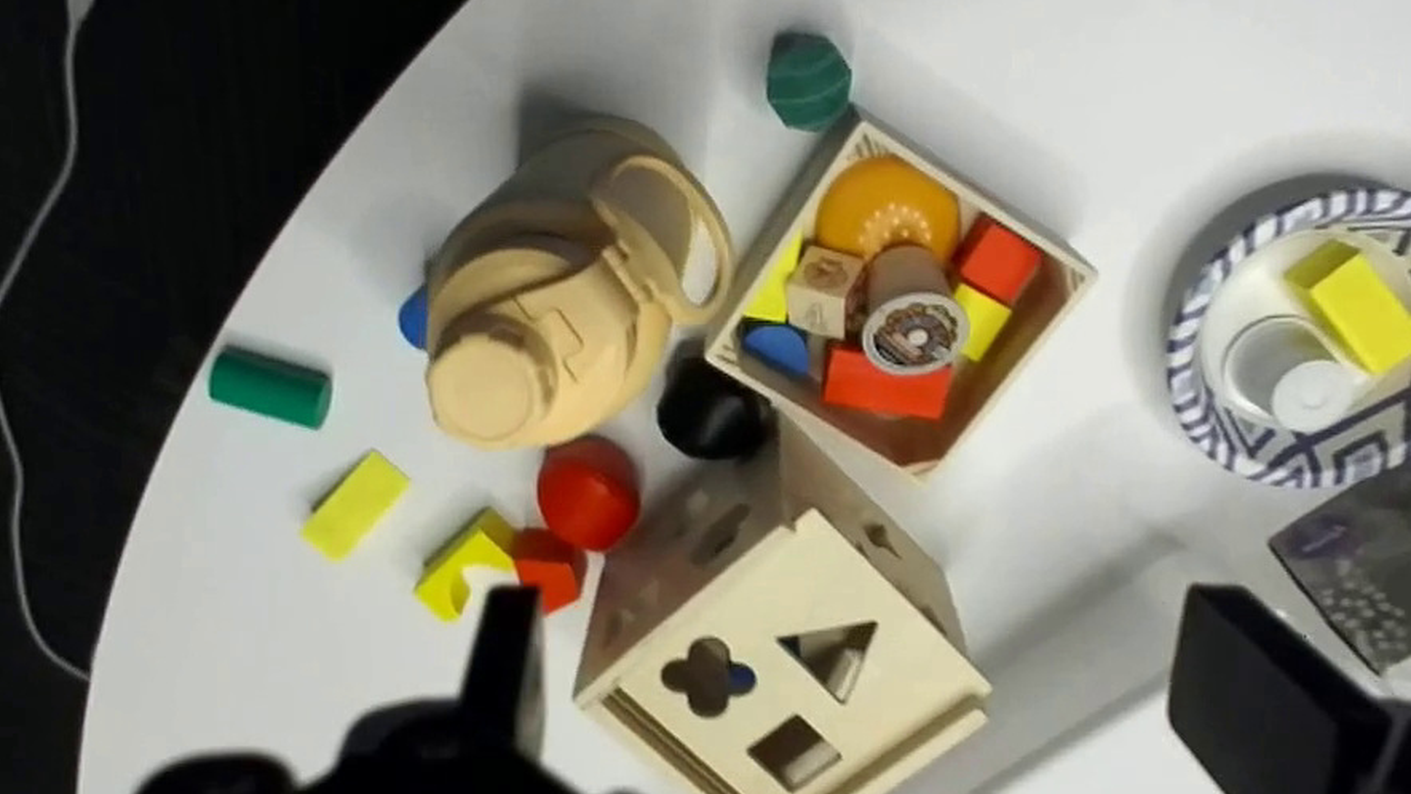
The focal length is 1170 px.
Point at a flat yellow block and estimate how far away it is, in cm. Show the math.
Location: (353, 502)
Opposite edges: (315, 549), (392, 465)
Apparent size = √((392 − 315)² + (549 − 465)²) = 114 px
Physical size ≈ 7.0 cm
Depth = focal length × physical size ÷ apparent size = 1170 × 7.0 ÷ 114 = 71.8 cm
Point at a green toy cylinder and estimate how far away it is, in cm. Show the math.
Location: (272, 390)
Opposite edges: (211, 369), (329, 403)
Apparent size = √((329 − 211)² + (403 − 369)²) = 123 px
Physical size ≈ 6.6 cm
Depth = focal length × physical size ÷ apparent size = 1170 × 6.6 ÷ 123 = 62.8 cm
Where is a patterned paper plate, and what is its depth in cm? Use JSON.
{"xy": [1237, 297], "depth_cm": 59.5}
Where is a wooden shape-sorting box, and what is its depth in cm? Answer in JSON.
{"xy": [778, 689], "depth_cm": 57.5}
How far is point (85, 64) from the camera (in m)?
1.357
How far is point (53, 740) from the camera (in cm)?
178.6
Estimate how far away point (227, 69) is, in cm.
134.7
